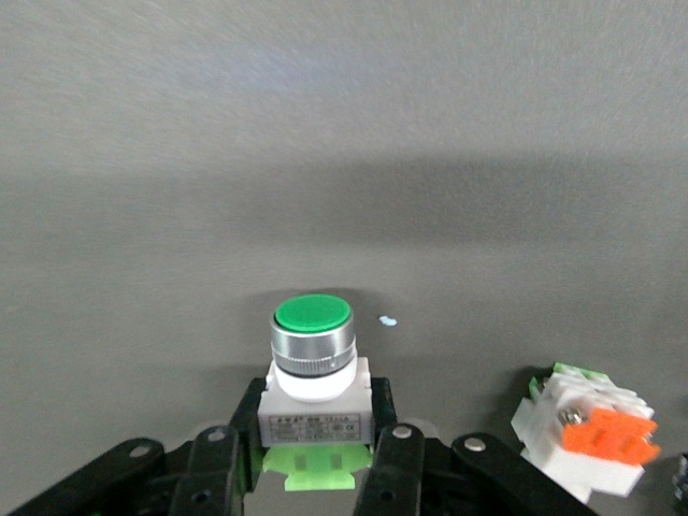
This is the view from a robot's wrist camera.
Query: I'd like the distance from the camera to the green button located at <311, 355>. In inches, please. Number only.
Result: 4.8
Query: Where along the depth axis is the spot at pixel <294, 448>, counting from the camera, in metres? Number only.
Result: 0.132
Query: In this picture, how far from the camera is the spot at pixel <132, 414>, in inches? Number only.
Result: 6.8
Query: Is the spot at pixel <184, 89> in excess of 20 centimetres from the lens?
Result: No
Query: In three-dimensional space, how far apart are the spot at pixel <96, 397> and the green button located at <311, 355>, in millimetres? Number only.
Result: 109
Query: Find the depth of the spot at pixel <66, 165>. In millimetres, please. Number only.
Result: 138
